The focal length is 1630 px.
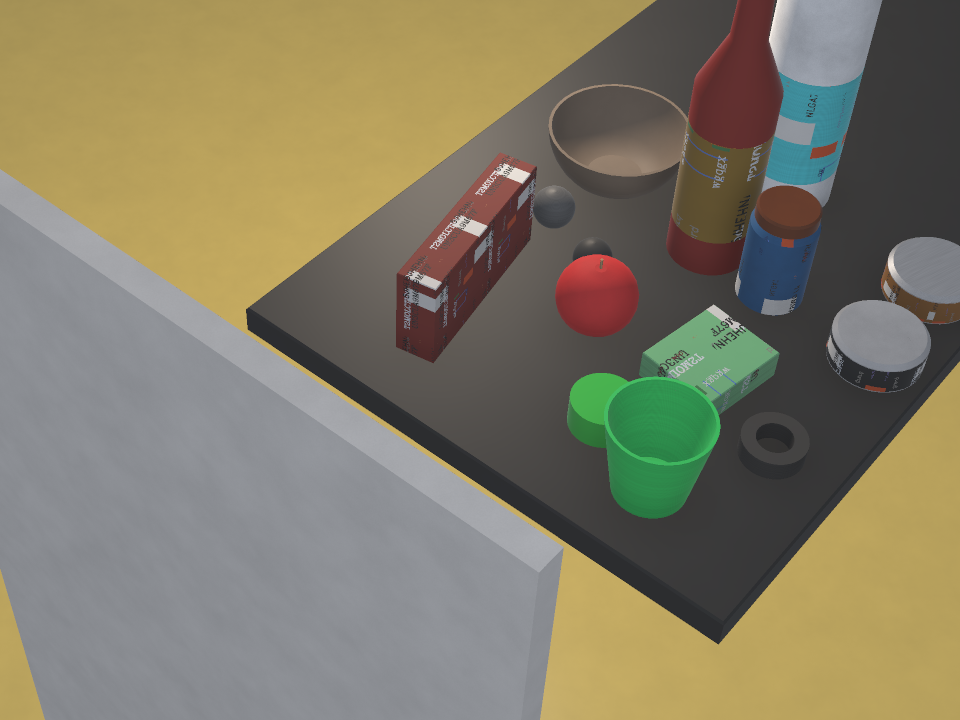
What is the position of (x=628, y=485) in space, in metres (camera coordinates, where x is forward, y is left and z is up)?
(1.267, -0.116, -0.098)

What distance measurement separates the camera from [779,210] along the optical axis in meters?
1.389

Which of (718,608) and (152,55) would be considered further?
(152,55)

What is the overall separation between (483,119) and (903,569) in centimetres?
107.0

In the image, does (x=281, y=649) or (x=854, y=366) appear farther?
(x=854, y=366)

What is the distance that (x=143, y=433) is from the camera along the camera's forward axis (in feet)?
3.290

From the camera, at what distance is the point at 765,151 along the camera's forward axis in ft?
4.580

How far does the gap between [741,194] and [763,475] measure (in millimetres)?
255

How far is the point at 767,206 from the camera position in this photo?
54.79 inches

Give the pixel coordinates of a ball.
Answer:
[554,207]

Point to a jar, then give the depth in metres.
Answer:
[779, 250], 1.392 metres

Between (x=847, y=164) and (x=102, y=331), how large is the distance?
88.9 cm

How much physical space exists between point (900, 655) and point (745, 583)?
0.902 meters

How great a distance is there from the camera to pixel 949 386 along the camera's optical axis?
2392mm

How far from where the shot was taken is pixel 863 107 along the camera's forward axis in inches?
65.61

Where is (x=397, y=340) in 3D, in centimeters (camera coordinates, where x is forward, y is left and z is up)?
(140.2, 7.1, 1.7)

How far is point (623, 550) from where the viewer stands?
4.178ft

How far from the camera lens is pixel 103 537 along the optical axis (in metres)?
1.153

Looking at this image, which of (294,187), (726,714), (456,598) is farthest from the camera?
(294,187)
